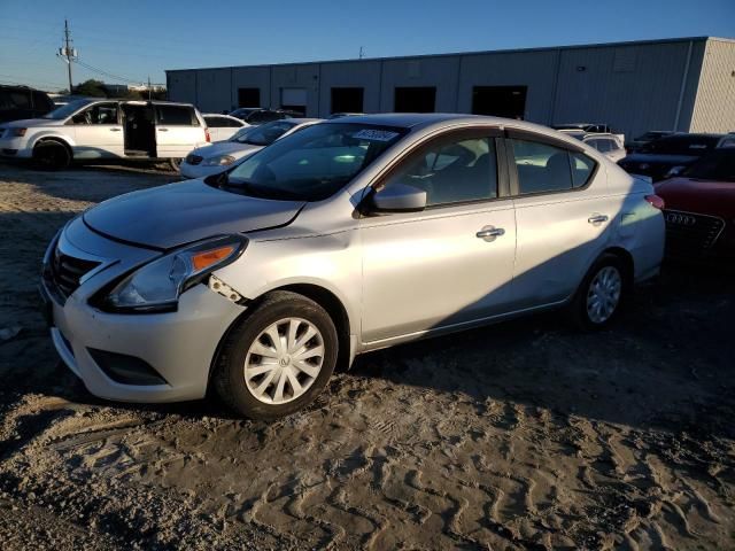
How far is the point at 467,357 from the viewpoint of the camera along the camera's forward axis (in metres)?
4.41

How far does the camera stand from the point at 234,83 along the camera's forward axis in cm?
5131

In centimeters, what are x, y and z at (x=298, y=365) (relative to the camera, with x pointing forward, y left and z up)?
(335, 38, -49)

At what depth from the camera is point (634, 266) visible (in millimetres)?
5109

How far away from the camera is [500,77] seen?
34.4 meters

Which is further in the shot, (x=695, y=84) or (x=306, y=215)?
(x=695, y=84)

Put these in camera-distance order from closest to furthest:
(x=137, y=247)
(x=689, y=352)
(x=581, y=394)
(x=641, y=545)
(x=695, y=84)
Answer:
(x=641, y=545) < (x=137, y=247) < (x=581, y=394) < (x=689, y=352) < (x=695, y=84)

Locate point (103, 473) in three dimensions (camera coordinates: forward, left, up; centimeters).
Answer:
(285, 121, -91)

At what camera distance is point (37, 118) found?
13602mm

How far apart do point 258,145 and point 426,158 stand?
8070mm

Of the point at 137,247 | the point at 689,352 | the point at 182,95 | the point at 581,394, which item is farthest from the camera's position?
the point at 182,95

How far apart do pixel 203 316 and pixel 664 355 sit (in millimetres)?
3522

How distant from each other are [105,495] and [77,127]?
12.8 meters

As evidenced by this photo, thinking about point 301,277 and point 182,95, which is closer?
point 301,277

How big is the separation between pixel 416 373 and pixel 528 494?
1328mm

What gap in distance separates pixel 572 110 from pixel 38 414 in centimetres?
3259

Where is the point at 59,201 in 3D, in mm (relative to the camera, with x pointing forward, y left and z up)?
(9828, 4894, 1176)

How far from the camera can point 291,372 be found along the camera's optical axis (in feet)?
10.9

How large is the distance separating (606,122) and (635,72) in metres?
2.57

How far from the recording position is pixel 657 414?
147 inches

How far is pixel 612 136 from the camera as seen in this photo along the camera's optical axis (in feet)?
53.2

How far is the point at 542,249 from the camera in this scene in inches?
171
